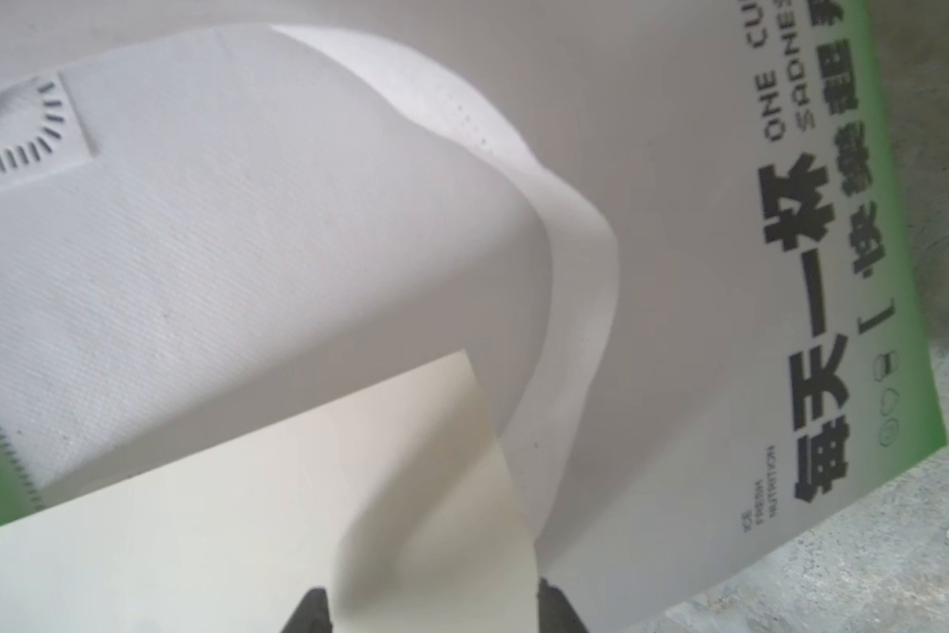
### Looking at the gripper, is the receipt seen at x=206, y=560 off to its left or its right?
left

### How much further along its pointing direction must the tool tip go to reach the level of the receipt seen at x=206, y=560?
0.015 m

